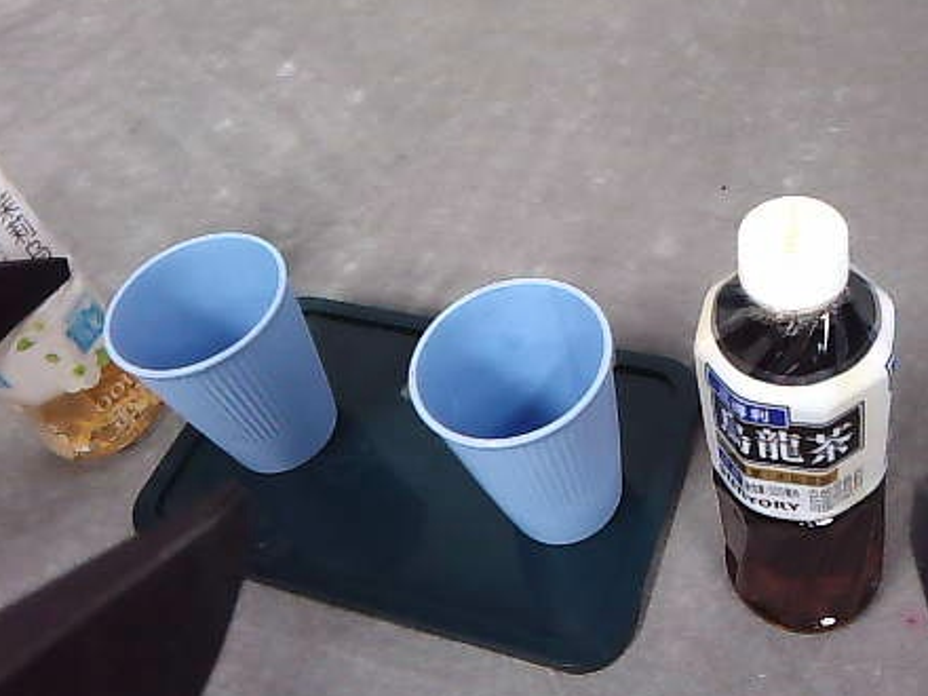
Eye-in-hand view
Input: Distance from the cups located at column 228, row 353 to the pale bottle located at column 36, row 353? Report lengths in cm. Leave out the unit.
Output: 11.4
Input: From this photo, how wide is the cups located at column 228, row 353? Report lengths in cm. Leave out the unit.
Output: 7.7
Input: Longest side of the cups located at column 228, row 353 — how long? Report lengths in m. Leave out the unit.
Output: 0.118
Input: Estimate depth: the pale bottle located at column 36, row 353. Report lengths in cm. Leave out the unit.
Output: 44.7
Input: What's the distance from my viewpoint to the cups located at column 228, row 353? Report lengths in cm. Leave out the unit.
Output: 40.4
